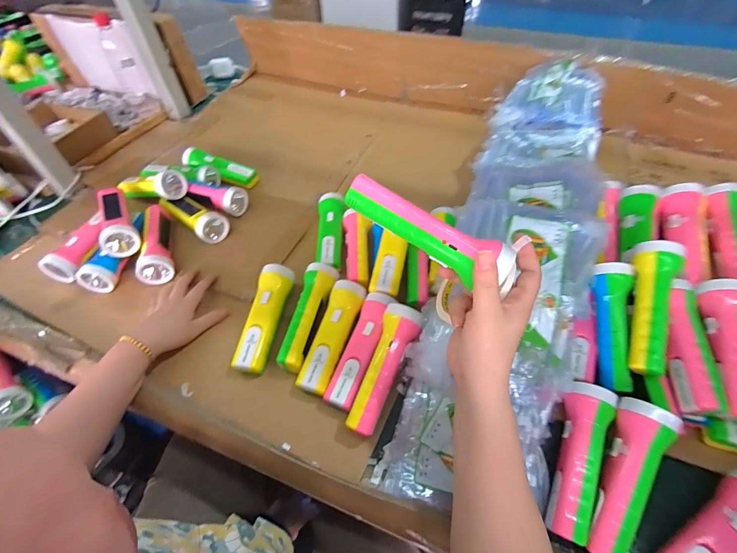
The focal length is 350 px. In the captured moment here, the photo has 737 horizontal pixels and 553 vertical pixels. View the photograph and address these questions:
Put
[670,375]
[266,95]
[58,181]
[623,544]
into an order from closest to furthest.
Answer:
[623,544], [670,375], [58,181], [266,95]

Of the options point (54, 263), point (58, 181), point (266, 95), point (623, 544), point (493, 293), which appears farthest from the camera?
point (266, 95)

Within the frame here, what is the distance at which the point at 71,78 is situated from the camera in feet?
4.07

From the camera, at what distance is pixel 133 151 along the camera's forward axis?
894 millimetres

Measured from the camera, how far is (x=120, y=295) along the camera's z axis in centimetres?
61.0

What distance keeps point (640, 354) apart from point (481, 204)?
270 mm

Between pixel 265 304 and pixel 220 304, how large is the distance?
3.89 inches

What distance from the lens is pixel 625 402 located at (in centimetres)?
39.8

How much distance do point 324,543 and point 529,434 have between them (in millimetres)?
326

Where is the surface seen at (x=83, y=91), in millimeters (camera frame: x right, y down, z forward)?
(-859, -558, 1066)

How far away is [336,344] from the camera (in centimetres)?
49.2

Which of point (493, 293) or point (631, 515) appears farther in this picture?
point (631, 515)

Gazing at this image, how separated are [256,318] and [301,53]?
86.6 centimetres

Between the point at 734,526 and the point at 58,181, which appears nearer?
the point at 734,526

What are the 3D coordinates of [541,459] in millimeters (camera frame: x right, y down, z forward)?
(200, 212, 410)

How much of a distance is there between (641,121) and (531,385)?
84.4cm

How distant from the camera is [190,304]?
54.7 cm

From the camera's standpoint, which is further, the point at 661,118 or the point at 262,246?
the point at 661,118

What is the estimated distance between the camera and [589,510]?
36.5 cm

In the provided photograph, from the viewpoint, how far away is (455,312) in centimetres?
34.9

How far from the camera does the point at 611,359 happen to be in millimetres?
446

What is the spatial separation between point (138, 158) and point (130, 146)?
69 millimetres

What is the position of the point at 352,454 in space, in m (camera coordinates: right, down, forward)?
(-0.020, 0.218, 0.433)
